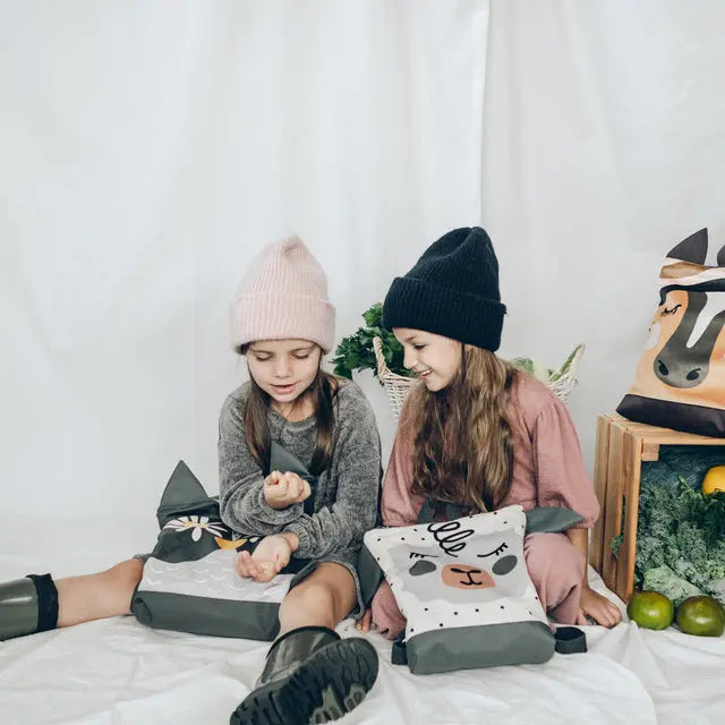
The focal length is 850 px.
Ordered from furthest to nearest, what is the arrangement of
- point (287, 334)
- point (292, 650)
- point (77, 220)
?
point (77, 220)
point (287, 334)
point (292, 650)

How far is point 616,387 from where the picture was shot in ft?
7.18

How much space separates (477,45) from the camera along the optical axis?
212 centimetres

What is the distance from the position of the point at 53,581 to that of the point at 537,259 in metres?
1.37

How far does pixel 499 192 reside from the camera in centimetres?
219

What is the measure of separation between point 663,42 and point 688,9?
0.30ft

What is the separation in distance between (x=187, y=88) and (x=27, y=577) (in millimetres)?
1224

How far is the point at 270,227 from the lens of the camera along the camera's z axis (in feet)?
7.05

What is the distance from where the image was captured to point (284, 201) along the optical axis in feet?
7.06

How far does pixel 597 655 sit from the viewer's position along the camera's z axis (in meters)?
1.30

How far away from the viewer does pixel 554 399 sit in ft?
5.11

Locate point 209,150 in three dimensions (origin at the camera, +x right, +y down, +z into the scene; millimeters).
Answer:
(-382, -529, 2127)

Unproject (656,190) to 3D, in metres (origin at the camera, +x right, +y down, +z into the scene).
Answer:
(0.72, -0.42, 2.10)

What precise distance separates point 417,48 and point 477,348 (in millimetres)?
948

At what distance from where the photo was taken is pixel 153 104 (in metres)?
2.10

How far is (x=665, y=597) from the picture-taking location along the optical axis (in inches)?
60.1

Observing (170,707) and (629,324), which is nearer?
(170,707)

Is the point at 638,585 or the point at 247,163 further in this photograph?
the point at 247,163

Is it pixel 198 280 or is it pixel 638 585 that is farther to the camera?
pixel 198 280

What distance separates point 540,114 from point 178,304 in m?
1.03

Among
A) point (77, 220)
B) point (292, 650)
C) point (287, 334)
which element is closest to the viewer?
point (292, 650)

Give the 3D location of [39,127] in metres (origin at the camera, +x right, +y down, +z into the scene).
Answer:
(-0.78, -0.57, 2.07)

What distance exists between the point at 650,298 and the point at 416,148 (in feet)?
2.29
